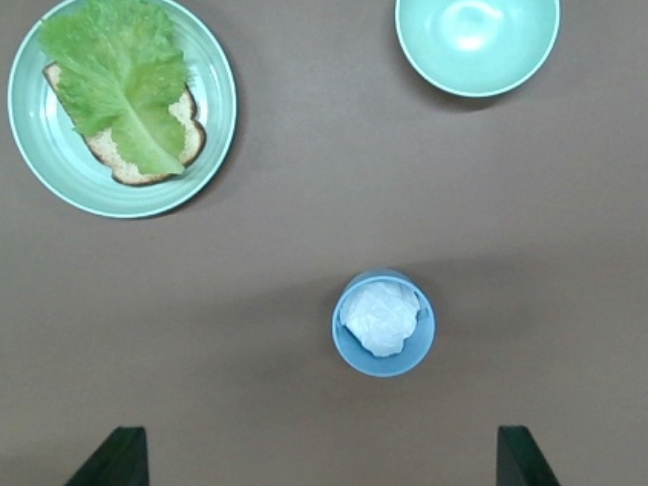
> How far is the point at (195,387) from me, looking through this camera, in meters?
The camera is 0.58 m from the point at (195,387).
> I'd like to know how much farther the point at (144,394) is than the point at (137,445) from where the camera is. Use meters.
It's 0.43 m farther away.
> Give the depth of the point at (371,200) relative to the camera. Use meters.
Estimated at 0.55 m.
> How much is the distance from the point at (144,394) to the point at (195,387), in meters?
Around 0.05 m, point to point.
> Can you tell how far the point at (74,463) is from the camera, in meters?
It's 0.60 m away.
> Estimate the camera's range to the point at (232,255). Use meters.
Around 0.56 m.
